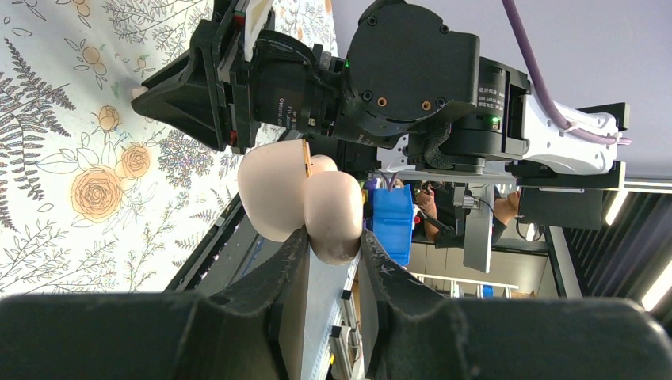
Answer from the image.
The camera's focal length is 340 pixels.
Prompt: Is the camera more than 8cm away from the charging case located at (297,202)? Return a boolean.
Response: True

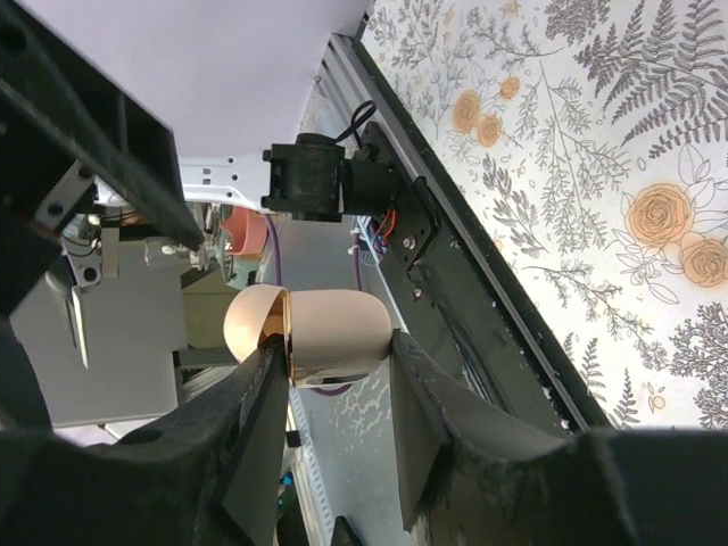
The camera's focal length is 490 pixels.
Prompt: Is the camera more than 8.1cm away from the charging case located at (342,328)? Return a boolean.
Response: True

